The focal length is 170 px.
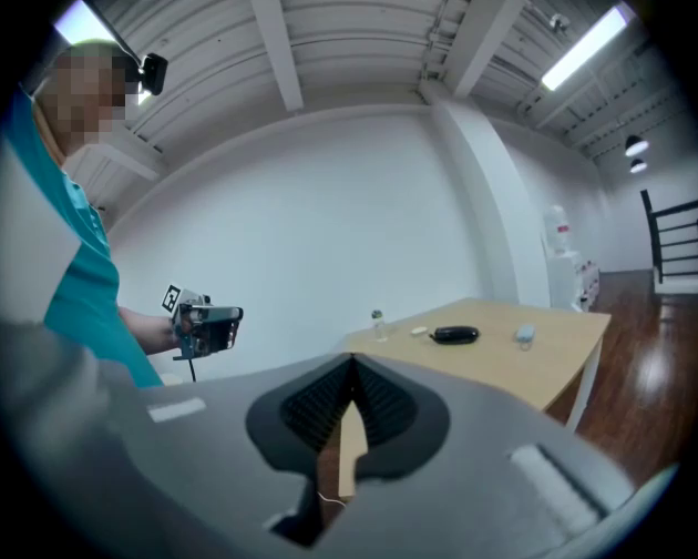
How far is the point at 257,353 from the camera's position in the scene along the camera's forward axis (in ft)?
3.506

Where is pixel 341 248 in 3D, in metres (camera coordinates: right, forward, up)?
(-0.047, 1.083, 0.200)

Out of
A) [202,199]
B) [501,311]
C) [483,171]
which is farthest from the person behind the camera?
[202,199]

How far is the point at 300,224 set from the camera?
1.079 metres

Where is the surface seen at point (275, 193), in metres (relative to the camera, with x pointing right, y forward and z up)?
(-0.533, 1.077, 0.618)

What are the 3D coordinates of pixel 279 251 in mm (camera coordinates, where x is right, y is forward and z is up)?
(-466, 1075, 190)

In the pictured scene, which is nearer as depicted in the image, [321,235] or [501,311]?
[501,311]

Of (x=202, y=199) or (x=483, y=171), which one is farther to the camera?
(x=202, y=199)

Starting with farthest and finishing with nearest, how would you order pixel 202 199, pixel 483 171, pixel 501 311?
pixel 202 199 → pixel 483 171 → pixel 501 311

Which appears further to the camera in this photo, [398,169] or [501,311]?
[398,169]

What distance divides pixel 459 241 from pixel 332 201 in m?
0.965

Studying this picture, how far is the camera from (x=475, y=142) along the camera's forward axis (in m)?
0.876

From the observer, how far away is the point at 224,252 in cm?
106.8

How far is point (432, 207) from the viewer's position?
1.095 metres

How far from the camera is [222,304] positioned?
1066 mm

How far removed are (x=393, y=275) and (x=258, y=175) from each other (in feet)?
4.114

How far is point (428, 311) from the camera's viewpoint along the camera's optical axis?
107.4 centimetres

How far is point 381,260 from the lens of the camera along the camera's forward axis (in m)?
1.087

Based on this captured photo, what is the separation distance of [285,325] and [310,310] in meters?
0.210

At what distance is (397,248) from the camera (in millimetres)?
1089

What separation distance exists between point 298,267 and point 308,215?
0.360m

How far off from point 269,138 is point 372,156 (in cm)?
88.4

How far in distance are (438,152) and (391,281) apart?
46.01 inches
